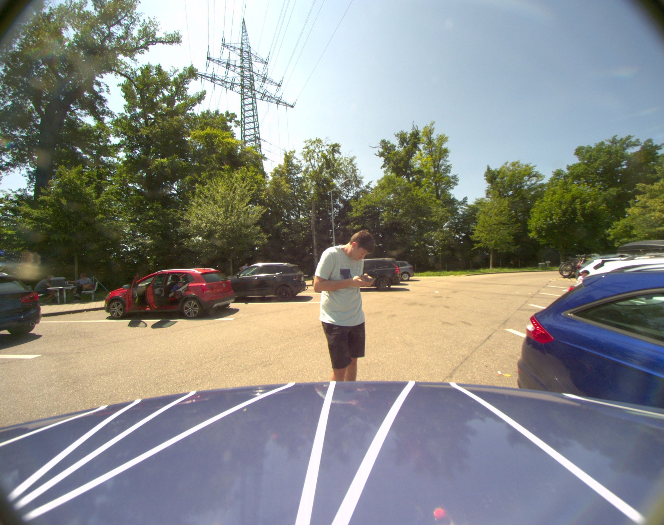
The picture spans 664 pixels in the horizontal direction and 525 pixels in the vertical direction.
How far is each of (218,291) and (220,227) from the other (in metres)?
9.65

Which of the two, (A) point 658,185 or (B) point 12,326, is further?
(A) point 658,185

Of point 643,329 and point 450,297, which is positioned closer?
point 643,329

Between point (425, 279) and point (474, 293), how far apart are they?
25.6ft

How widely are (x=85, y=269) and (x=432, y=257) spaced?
3553cm

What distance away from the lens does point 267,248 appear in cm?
2137

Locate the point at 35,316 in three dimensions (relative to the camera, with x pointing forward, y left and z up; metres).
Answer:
(5.54, 7.09, -1.22)

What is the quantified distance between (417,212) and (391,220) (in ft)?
18.9

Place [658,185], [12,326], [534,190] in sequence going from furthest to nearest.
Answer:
[534,190] → [658,185] → [12,326]

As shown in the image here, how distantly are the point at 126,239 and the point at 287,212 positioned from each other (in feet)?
47.5

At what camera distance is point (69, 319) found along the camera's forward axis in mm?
7952

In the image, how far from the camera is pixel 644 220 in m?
14.3

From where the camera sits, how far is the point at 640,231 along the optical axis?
49.4ft

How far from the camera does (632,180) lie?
43541 mm

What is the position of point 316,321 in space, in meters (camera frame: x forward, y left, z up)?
(2.05, 0.15, -0.49)

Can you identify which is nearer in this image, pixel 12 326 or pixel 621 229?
pixel 12 326

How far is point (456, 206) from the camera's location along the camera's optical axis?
38.6m

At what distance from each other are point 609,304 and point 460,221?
40.1m

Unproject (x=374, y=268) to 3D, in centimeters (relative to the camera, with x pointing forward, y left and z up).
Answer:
(195, -34, -3)

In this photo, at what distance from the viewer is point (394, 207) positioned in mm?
31988

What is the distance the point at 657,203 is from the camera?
45.0 ft

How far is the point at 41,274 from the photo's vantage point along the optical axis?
1592 centimetres

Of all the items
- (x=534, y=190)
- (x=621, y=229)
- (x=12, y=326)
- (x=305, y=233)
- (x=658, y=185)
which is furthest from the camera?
(x=534, y=190)
